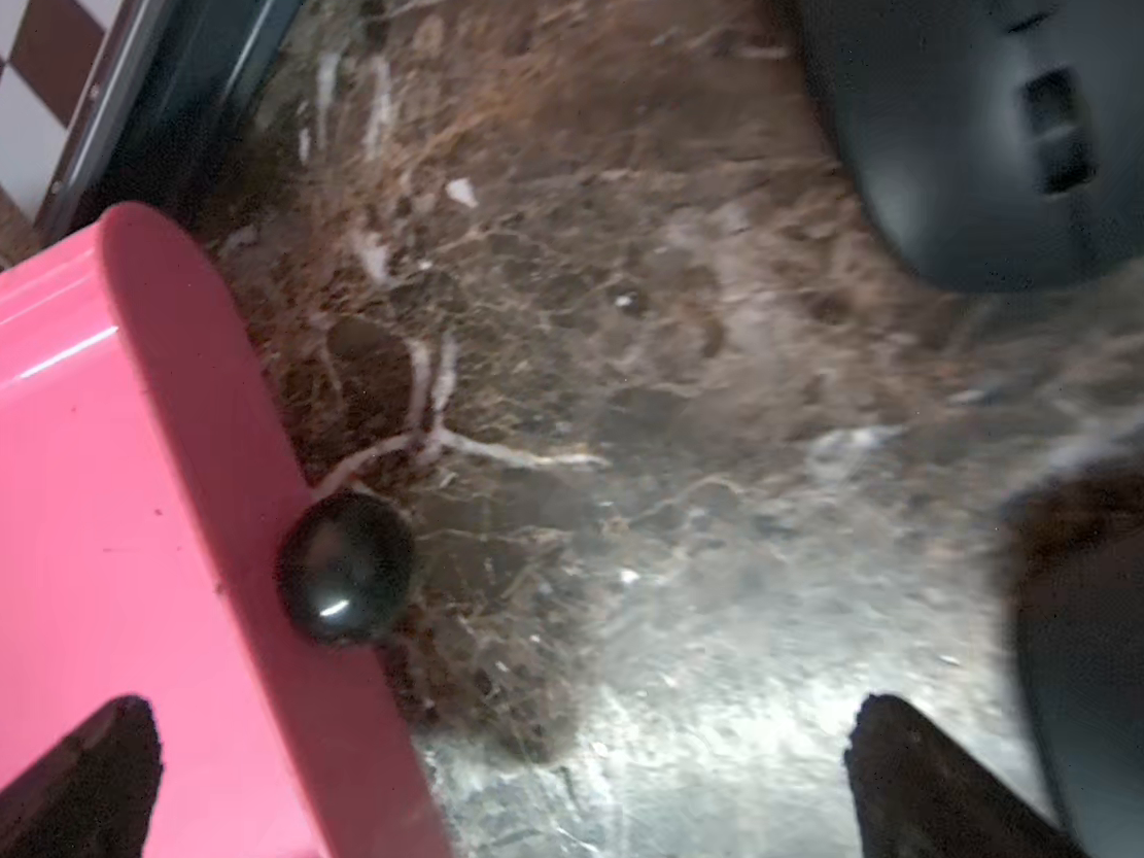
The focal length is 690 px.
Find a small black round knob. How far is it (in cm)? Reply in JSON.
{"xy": [345, 554], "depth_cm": 14.6}
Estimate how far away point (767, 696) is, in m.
0.157
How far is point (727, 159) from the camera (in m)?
0.147
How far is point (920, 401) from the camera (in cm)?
13.8
